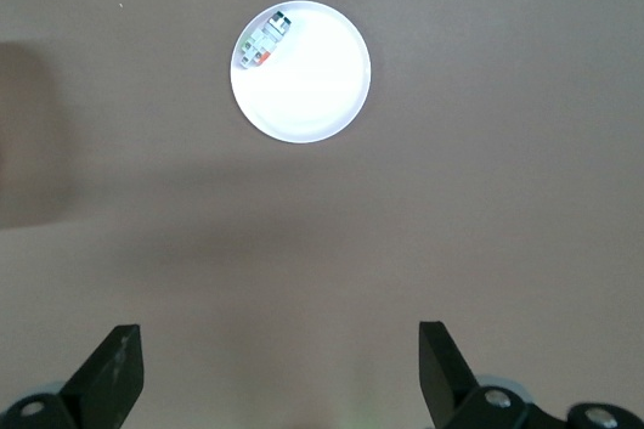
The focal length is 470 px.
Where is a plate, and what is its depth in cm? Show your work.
Location: (306, 91)
Opposite edges: (300, 1), (300, 142)
Size in pixels = 142 − 1 = 141 px
Real size ≈ 18.4 cm
Depth = focal length × real size ÷ size in pixels = 470 × 18.4 ÷ 141 = 61.3 cm
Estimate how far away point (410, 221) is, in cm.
66.5
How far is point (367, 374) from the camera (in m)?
0.705
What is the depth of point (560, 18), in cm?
61.9
